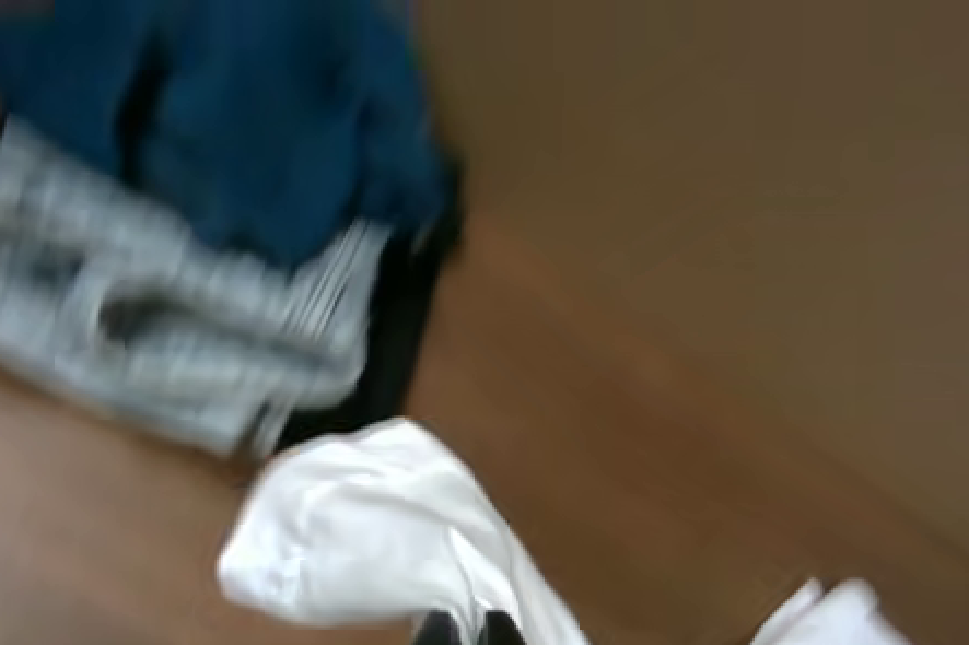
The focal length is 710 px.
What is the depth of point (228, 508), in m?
0.377
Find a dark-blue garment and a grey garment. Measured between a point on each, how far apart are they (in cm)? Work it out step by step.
Dark-blue garment: pixel (239, 101), depth ~ 35.5 cm
Grey garment: pixel (53, 270), depth ~ 34.4 cm
Difference across the image ~ 12.3 cm
Depth difference = 35.5 - 34.4 = 1.1 cm
Straight-line distance = sqrt(difference across the image**2 + depth difference**2) = sqrt(12.3**2 + 1.1**2) = 12.3 cm
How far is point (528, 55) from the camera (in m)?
0.456
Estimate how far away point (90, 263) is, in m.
0.332
